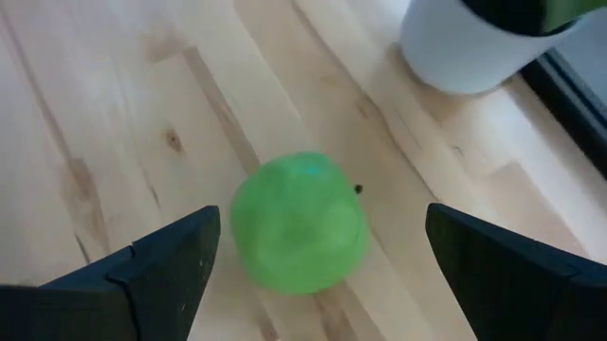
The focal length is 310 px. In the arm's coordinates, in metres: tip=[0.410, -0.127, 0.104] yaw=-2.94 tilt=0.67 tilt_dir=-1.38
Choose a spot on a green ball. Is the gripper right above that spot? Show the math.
Green ball: at (300, 226)
Going straight down, the gripper lands at: (323, 232)
Error right in the picture ≈ -0.012 m
Error up in the picture ≈ 0.002 m
Picture right, in the arm's axes = (cos(yaw), sin(yaw)) = (cos(-2.94), sin(-2.94)) = (-0.980, -0.200)
Picture up, in the arm's axes = (-sin(yaw), cos(yaw)) = (0.200, -0.980)
Move = error right * picture right + error up * picture up = -0.012 * (-0.980, -0.200) + 0.002 * (0.200, -0.980) = (0.012, 0.000) m
New position = tip + move = (0.410, -0.127) + (0.012, 0.000) = (0.422, -0.127) m
Distance to move = sqrt(0.012^2 + 0.000^2) = 0.012 m
Lined up (within 0.02 m)? 0.012 < 0.02, so yes
